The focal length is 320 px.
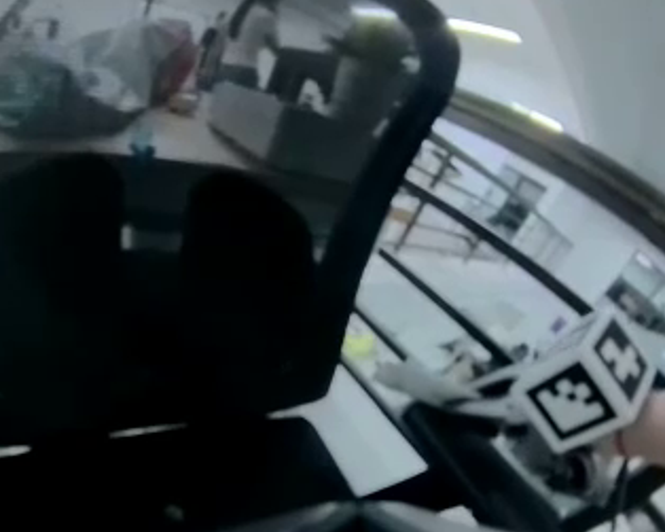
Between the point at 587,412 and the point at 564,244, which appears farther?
the point at 564,244

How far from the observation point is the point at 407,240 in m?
2.519

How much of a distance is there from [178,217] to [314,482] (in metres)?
0.360

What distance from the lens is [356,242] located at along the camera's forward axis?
0.360m

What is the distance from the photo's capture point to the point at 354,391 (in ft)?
2.640

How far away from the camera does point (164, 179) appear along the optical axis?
24.6 centimetres

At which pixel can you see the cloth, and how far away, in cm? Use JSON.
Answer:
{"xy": [416, 376], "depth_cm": 33.8}

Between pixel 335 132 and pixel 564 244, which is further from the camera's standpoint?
pixel 564 244

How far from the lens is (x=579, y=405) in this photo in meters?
0.165

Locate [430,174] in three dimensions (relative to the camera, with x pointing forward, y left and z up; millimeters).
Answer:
(2149, -657, 639)

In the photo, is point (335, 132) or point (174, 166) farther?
point (335, 132)

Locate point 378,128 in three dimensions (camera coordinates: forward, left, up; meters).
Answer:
(0.338, -0.046, 0.148)

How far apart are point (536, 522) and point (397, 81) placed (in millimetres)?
473

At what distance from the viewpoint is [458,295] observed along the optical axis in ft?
10.115

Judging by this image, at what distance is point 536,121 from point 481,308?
3.180 metres

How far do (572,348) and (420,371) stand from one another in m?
0.188

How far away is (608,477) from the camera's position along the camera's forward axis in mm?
183

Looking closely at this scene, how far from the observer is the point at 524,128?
534mm
